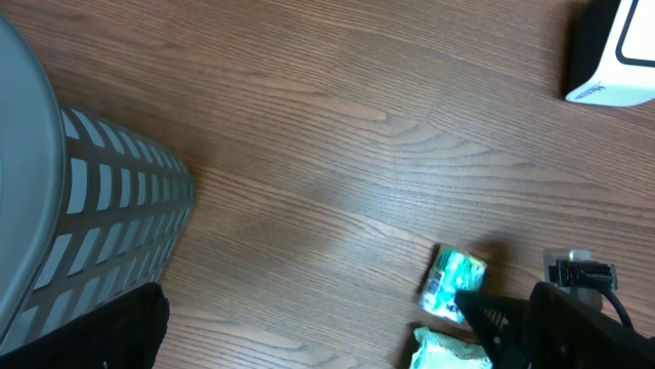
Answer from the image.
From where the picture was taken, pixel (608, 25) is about 331 mm away.
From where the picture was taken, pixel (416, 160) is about 388 mm away.
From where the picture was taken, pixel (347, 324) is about 383 mm away.
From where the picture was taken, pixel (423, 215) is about 387 mm away.
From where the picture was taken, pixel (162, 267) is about 349 mm away.
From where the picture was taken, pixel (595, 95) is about 368 mm away.
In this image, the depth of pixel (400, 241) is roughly 386 mm.
